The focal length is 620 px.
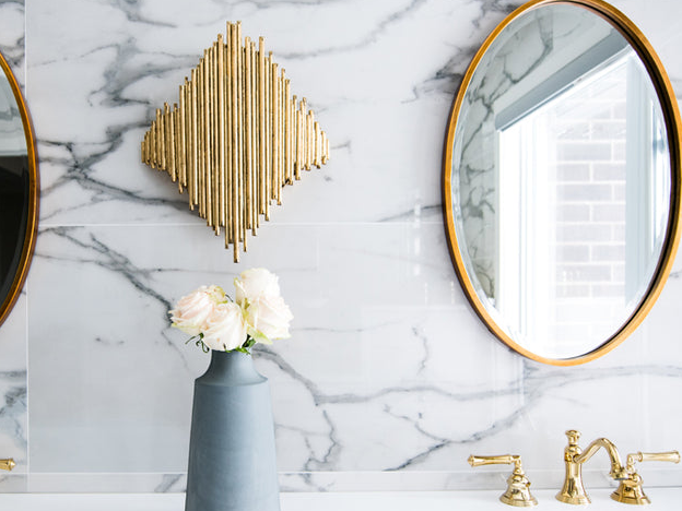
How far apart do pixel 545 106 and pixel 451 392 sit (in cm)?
56

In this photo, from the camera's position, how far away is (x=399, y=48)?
119 cm

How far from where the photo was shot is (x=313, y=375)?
1152 mm

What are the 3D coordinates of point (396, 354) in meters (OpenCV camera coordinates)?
(0.10, 0.19, 1.18)

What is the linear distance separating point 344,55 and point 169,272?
520 mm

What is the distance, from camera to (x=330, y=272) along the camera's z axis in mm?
1161

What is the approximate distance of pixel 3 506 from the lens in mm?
991

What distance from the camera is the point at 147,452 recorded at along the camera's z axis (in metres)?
1.10

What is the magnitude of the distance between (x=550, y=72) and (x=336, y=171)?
17.3 inches

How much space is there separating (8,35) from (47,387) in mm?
664

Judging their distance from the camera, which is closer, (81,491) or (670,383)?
(81,491)

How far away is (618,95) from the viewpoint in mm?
1267

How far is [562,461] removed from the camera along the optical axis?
1235mm

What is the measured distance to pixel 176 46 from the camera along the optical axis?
1121 millimetres

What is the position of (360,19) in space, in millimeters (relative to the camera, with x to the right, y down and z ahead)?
(28, -440, 1179)

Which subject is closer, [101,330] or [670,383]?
[101,330]

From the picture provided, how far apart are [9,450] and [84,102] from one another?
669 mm

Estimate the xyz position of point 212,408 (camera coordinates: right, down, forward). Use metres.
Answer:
(-0.19, 0.23, 0.90)

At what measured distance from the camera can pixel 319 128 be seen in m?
1.14

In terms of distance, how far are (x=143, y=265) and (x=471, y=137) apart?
65cm
